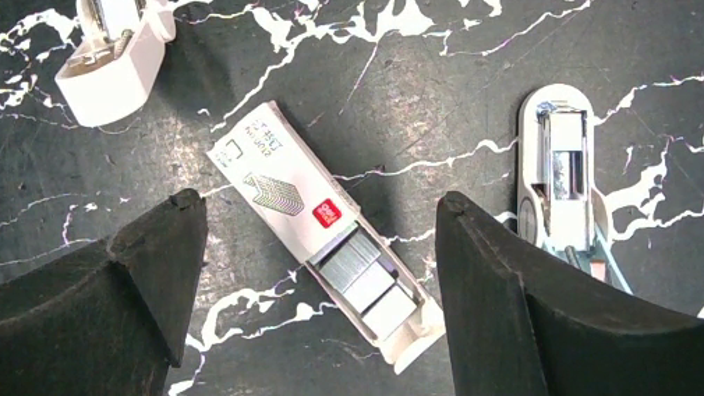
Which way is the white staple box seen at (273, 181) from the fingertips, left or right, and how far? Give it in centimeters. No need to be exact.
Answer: Left by 2cm
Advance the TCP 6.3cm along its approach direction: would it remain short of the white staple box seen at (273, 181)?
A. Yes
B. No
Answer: B
